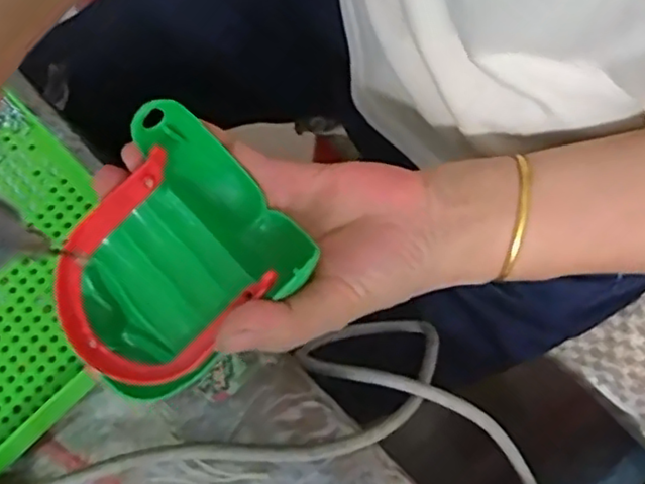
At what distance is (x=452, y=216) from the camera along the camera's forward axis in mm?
297

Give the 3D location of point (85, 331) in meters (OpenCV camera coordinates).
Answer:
(-0.096, 0.036, 0.267)

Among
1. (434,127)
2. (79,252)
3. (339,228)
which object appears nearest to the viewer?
(79,252)

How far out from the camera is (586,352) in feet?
1.68

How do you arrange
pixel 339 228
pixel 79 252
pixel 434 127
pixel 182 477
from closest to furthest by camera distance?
pixel 79 252
pixel 339 228
pixel 182 477
pixel 434 127

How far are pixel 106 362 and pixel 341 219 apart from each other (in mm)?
115

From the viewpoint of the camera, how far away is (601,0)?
21.5 cm

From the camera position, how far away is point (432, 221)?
29.4 cm

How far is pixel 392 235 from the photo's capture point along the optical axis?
0.946 ft

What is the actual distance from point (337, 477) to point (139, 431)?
0.10 m

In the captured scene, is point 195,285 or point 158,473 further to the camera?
point 158,473

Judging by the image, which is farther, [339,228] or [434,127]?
[434,127]

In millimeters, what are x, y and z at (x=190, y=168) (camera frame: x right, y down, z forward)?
(-58, -32, 288)

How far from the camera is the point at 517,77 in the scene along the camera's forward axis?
306mm

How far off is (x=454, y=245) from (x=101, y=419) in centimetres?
19.6

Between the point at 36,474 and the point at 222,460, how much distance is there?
0.10 m

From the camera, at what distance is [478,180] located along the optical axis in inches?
11.96

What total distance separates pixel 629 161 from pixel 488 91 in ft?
0.24

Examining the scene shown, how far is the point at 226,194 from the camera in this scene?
0.29 meters

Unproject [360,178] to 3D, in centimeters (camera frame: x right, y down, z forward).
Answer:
(1.7, -2.9, 29.9)

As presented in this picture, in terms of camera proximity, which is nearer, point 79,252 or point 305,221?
point 79,252

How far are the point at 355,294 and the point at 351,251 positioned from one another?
0.02m

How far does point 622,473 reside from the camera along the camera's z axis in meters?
0.57
